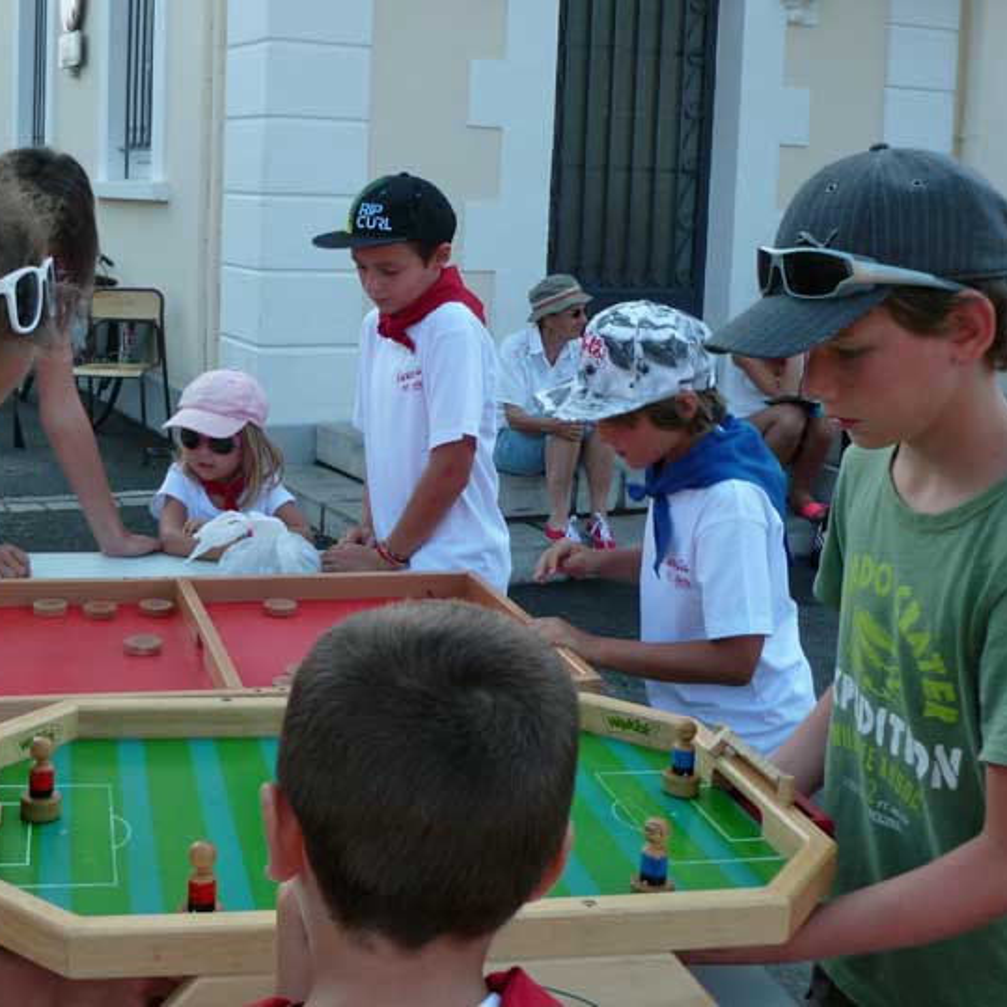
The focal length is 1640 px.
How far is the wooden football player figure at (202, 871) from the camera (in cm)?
176.4
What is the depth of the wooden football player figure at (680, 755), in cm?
220.9
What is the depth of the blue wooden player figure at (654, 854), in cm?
186.9
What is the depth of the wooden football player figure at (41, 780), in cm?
202.9
